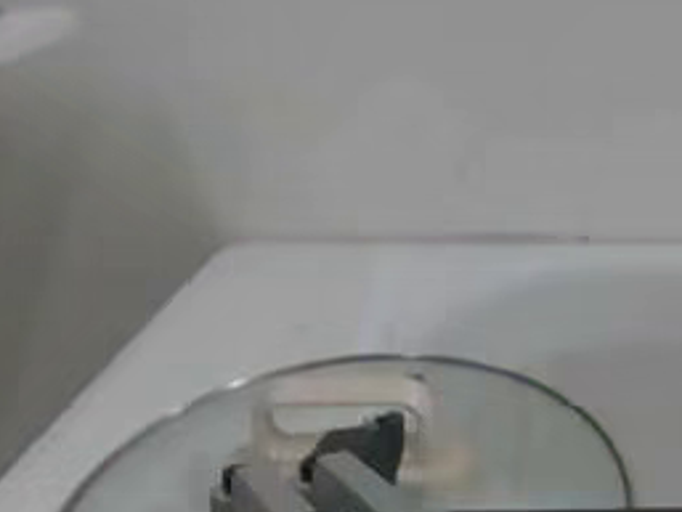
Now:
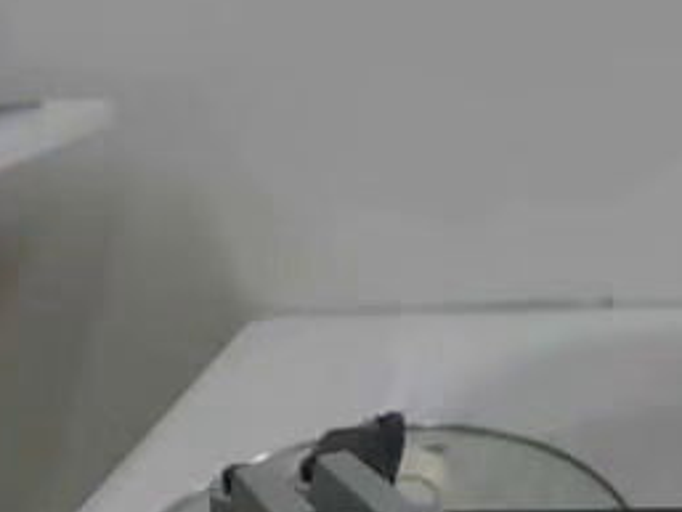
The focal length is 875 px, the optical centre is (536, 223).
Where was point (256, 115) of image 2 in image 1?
[229, 33]
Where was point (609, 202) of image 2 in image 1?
[592, 136]
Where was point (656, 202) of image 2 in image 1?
[641, 137]
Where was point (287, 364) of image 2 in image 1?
[260, 291]
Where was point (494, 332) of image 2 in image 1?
[472, 265]
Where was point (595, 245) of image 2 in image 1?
[577, 179]
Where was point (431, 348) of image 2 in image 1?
[407, 279]
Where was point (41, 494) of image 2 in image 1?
[4, 419]
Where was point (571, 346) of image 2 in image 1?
[550, 280]
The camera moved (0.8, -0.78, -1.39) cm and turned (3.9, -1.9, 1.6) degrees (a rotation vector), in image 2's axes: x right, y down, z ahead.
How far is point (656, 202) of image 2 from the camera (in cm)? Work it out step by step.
In image 1: (641, 137)
Lens distortion: small
With the camera's turn undone = (641, 137) rotated by (-3.9, 1.9, -1.6) degrees = (668, 193)
Shift in x = 668 - 656 = 12 px
Pixels from centre = 668 - 536 = 132 px
Depth = (focal length * move right - pixels from centre * move ahead) / shift = (875 * 0.8 - 132 * (-1.39)) / 12 = (700 - (-183.48)) / 12 = 883.48 / 12 = 73.6 cm
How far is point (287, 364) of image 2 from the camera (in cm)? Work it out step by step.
In image 1: (260, 291)
Lens distortion: small
With the camera's turn undone = (260, 291) rotated by (-3.9, 1.9, -1.6) degrees = (292, 358)
Shift in y = 358 - 364 = -6 px, too small to triangulate
Estimated depth ~ 69.3 cm
